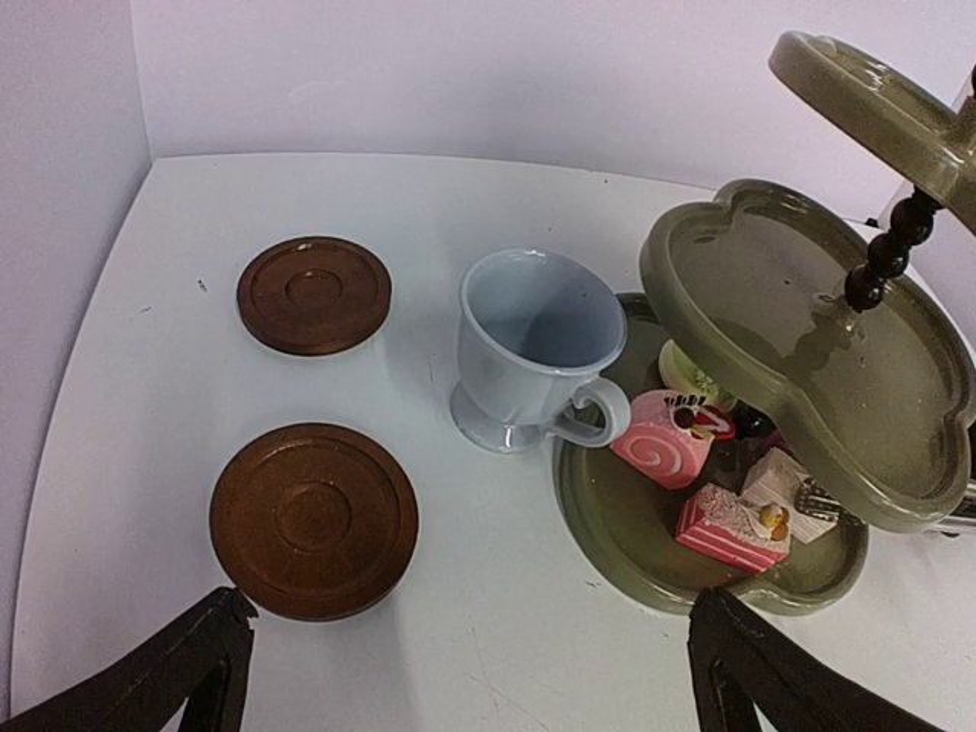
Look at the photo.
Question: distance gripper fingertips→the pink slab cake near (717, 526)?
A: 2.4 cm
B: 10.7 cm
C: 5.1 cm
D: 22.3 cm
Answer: D: 22.3 cm

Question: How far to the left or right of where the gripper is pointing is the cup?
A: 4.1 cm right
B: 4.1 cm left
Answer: A: 4.1 cm right

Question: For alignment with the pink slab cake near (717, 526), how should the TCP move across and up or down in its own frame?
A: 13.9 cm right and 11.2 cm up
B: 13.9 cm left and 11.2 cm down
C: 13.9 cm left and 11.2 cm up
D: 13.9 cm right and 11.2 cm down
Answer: D: 13.9 cm right and 11.2 cm down

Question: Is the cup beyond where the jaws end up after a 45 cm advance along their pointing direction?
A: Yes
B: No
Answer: B: No

